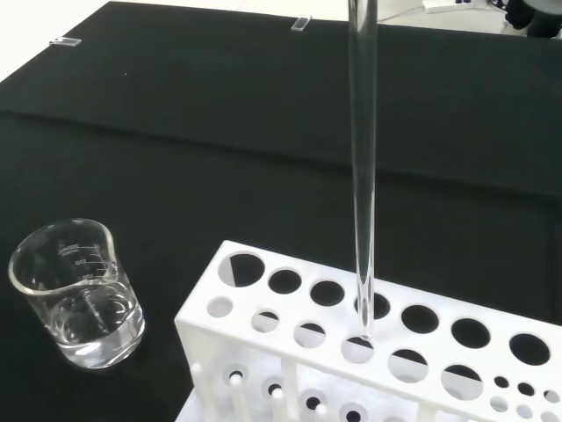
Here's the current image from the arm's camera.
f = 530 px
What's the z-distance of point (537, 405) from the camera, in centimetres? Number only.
27.8
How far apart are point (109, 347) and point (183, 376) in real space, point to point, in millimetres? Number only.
59
